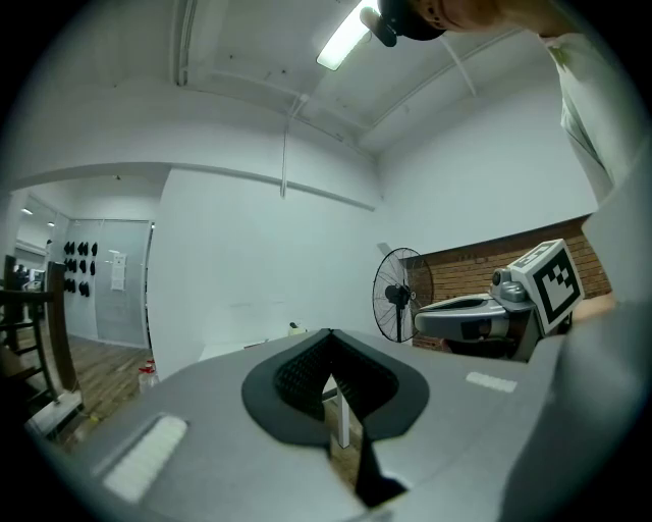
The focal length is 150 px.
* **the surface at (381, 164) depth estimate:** 82 in
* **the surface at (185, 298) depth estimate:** 32 in
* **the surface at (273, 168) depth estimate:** 49 in
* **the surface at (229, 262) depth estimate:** 40 in
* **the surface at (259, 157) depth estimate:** 47 in
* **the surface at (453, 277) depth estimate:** 55 in
